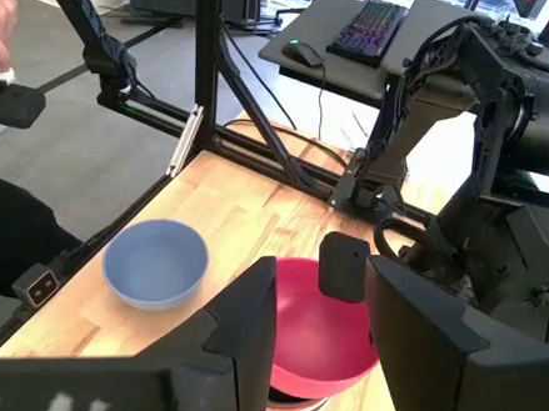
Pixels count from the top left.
Which side edge of the image, left or right, would the keyboard at 362,41 reach first if pushed sideways along the shortest route out?
Answer: Right.
If this photo were cropped to just its right half, would most of the light blue bowl at 156,254 survive the crop?
Answer: No.
